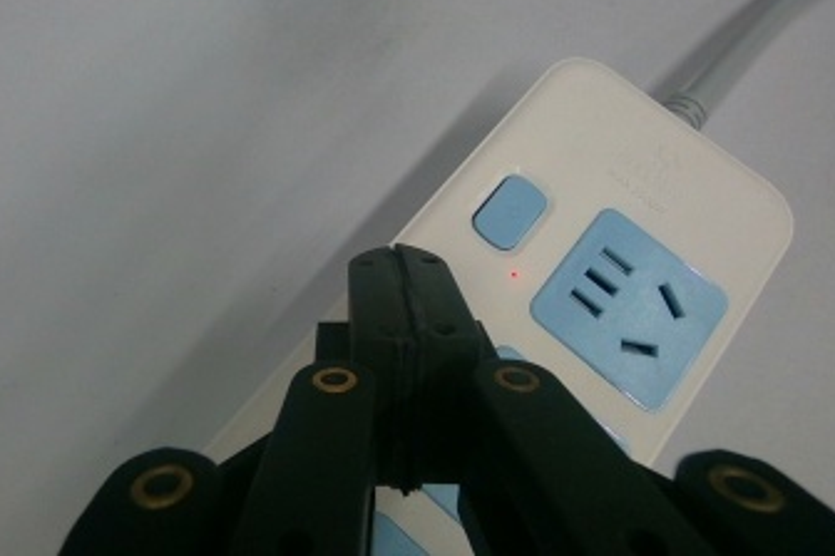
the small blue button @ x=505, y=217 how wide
0.011 m
